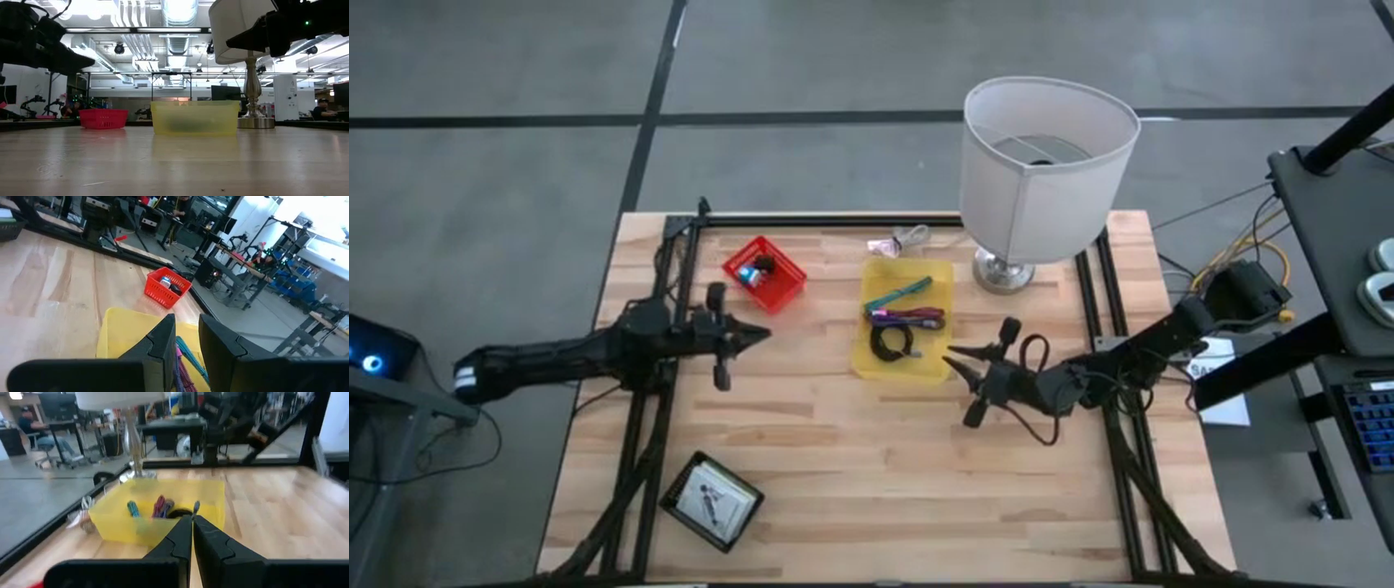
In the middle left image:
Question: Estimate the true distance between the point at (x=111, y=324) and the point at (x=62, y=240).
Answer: ~364 millimetres

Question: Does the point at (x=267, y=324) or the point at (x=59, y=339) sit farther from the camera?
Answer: the point at (x=267, y=324)

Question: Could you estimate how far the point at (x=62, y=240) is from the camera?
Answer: ~503 millimetres

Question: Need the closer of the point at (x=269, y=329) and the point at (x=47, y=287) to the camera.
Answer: the point at (x=47, y=287)

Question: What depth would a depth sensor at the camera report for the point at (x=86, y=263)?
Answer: ~476 millimetres

